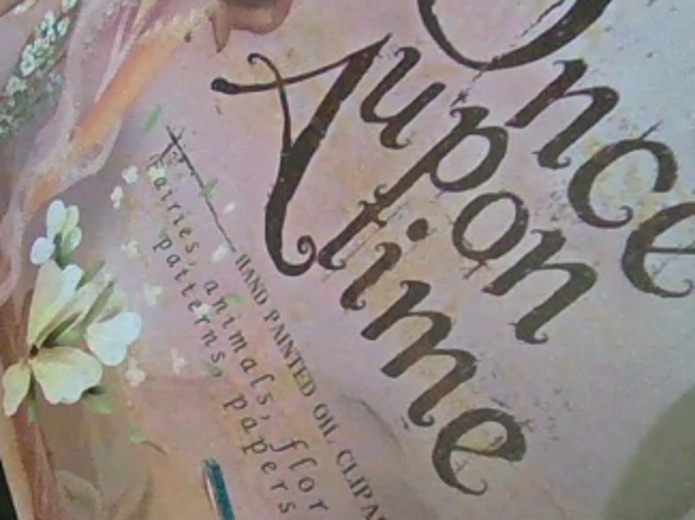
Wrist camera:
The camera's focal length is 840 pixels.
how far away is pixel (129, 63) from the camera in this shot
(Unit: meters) The camera is 0.141 meters from pixel (129, 63).
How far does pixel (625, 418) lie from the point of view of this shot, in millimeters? I'd say 83 millimeters.
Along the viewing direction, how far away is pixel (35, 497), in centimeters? Its depth is about 12.7 centimeters.
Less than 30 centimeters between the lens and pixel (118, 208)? yes
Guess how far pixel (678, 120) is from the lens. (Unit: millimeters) 88 millimeters.
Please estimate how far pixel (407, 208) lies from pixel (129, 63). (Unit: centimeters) About 6.3 centimeters, straight-line.
